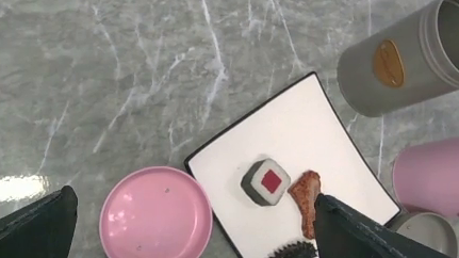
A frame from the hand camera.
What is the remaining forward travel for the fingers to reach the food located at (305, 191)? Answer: 20 centimeters
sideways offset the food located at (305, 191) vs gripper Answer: right by 12 centimeters
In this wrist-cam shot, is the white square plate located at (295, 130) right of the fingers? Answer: yes
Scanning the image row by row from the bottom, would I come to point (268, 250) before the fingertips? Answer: yes
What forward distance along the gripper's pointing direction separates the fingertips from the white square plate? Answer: 26 centimeters
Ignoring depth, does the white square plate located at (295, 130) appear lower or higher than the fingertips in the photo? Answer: higher
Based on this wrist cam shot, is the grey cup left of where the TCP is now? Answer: no
